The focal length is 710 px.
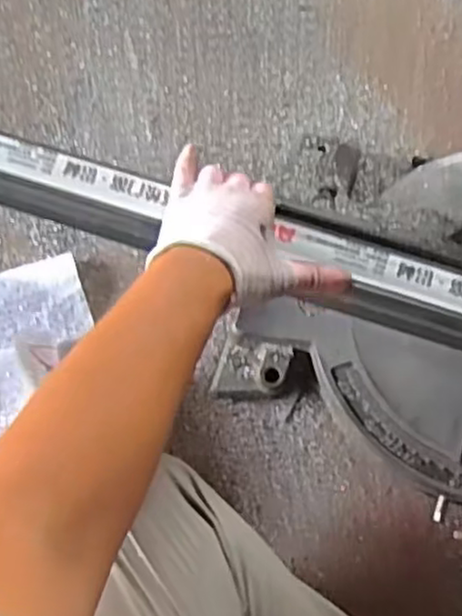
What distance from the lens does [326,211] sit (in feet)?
2.106

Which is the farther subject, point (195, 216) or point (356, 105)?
point (356, 105)

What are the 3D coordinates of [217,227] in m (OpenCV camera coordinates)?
(-0.010, -0.057, 0.525)

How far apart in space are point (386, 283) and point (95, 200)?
25.9cm

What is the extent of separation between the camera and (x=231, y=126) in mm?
801

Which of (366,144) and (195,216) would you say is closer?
(195,216)

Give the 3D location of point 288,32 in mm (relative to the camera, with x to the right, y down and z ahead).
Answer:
(63, -306, 831)

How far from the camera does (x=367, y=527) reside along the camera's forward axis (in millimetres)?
697

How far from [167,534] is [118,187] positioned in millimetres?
296

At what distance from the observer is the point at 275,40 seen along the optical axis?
0.829 meters

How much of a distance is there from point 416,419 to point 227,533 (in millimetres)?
220

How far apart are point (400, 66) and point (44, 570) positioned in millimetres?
692

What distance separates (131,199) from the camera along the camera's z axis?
2.021 feet

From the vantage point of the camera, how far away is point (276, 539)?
2.256 ft

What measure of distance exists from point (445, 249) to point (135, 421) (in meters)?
0.352

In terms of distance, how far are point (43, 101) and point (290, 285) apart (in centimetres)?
42.1

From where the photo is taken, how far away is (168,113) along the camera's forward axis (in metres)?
0.806

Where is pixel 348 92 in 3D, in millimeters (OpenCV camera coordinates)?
(128, -233, 809)

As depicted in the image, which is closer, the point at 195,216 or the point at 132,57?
the point at 195,216

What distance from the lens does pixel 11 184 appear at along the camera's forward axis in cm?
63.3

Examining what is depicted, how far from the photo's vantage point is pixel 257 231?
0.552m
